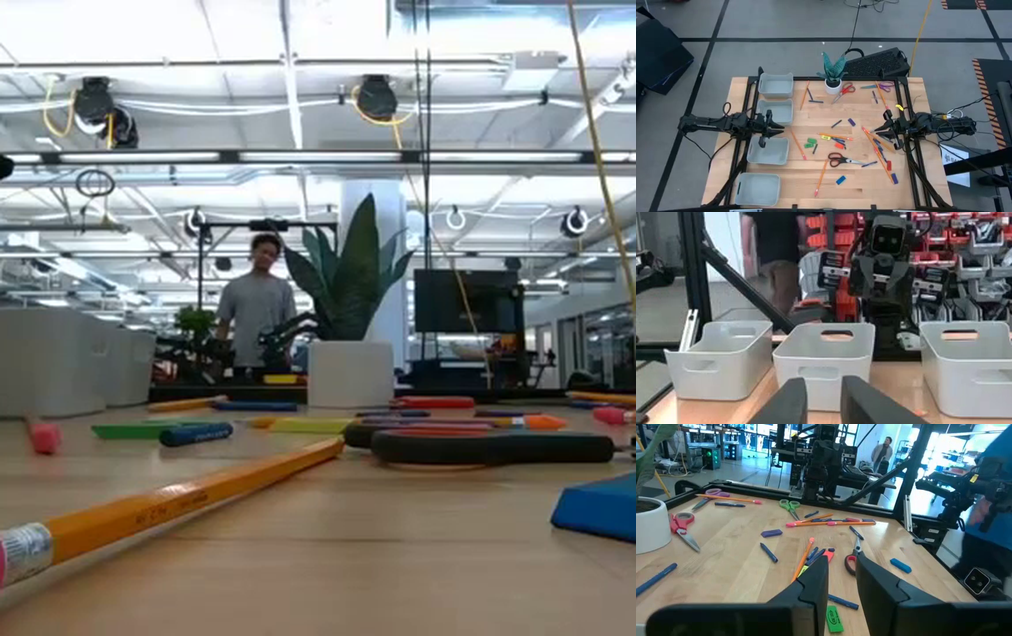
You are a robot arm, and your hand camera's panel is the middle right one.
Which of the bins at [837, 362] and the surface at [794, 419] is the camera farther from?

The bins at [837, 362].

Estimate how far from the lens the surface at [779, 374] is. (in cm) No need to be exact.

56 centimetres.

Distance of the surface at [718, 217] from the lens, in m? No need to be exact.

5.02 metres.

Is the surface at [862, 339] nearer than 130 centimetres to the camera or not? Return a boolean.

True

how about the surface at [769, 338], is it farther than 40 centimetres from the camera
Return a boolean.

True

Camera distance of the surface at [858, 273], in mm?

586 millimetres.

